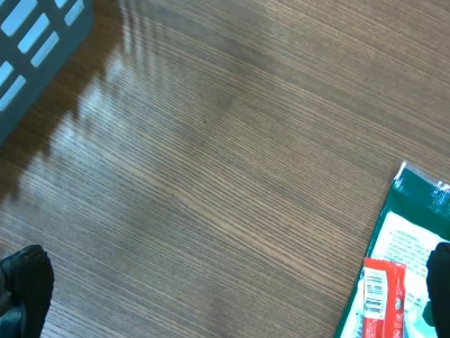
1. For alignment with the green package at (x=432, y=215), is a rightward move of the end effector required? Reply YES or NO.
YES
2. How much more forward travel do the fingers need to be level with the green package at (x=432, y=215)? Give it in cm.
17 centimetres
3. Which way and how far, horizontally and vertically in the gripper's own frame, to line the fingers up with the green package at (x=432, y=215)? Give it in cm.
15 centimetres right; 11 centimetres down
